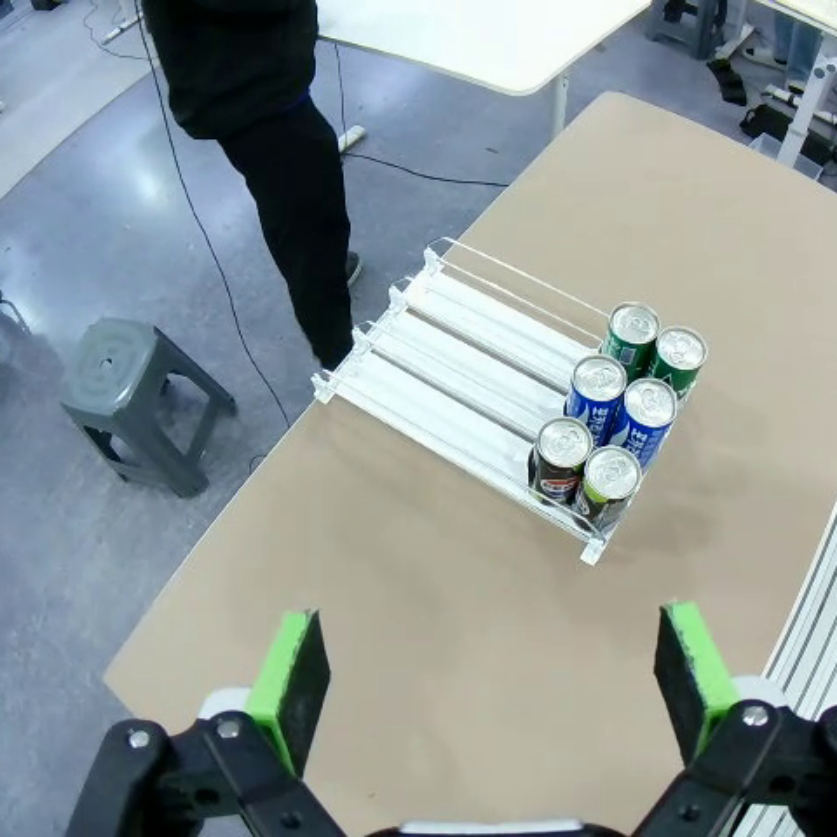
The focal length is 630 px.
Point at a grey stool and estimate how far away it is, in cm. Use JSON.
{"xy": [115, 379], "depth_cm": 128.7}
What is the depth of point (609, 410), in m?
0.590
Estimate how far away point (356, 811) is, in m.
0.530
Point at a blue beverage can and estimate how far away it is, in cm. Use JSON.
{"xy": [597, 375], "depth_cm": 58.2}
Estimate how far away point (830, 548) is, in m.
0.780
